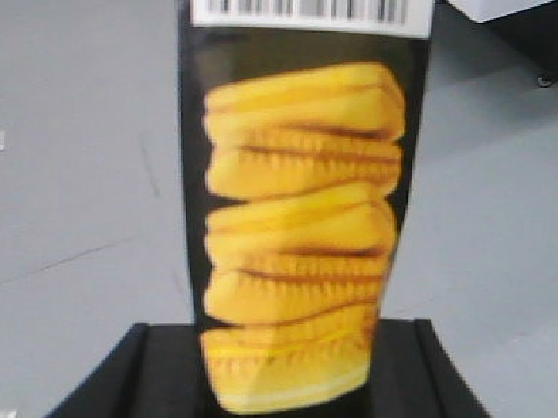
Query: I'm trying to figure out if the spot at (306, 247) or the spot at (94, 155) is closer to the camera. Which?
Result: the spot at (306, 247)
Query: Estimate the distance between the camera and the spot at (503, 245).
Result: around 1.54 m
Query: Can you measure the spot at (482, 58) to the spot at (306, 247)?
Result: around 2.19 m
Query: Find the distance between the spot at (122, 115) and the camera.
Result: around 2.17 m
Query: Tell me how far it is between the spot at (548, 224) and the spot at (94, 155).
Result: around 1.25 m
